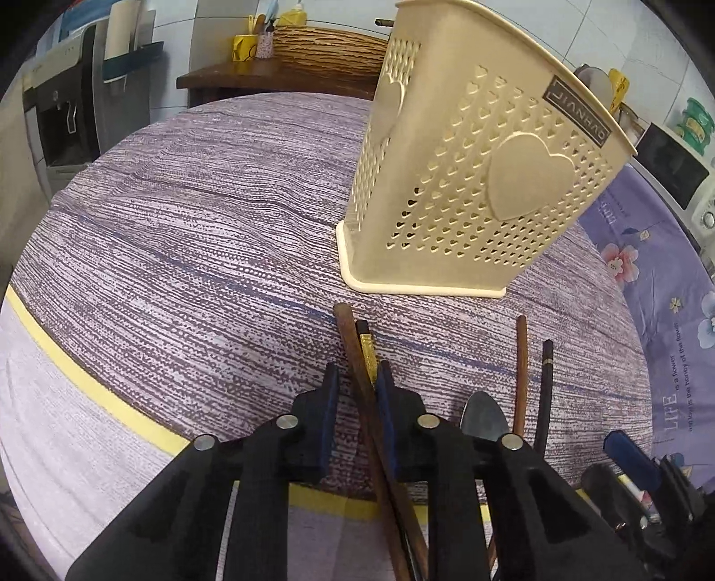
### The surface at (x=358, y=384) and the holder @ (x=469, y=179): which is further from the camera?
I think the surface at (x=358, y=384).

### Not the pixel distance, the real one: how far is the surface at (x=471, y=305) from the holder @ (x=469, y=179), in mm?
approx 102 mm

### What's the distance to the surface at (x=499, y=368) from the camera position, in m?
About 0.158 m from the camera.

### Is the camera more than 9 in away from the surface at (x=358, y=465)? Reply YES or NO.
NO

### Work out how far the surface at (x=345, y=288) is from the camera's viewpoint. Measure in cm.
16.2 cm.

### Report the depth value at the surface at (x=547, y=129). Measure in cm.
7.6 cm from the camera.

